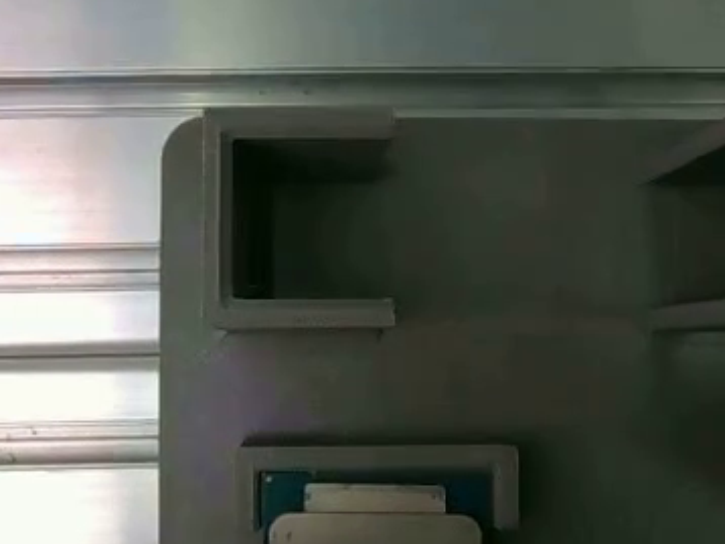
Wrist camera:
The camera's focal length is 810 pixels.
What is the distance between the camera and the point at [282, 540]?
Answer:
0.157 m.
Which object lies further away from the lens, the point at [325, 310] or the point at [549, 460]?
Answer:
The point at [549, 460].
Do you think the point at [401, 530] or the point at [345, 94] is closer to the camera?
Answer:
The point at [401, 530].
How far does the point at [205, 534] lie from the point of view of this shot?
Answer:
0.171 m.
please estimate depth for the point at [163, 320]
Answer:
0.175 m.
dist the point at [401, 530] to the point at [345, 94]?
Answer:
0.098 m.
